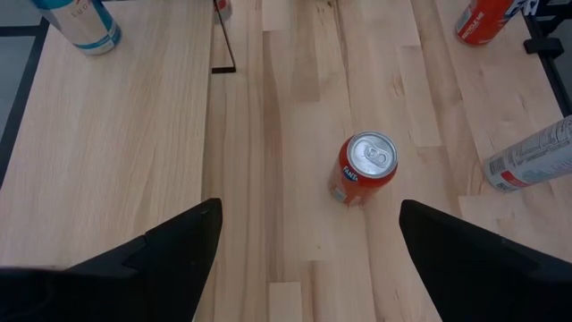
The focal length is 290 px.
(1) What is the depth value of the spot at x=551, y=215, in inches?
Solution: 16.0
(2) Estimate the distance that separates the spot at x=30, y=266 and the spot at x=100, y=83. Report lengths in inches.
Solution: 7.5
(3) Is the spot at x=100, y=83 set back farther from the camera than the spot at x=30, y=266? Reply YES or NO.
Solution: YES.
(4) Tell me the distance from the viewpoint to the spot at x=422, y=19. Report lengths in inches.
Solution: 20.7
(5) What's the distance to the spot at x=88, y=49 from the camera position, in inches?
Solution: 12.5
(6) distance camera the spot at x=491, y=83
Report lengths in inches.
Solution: 18.8
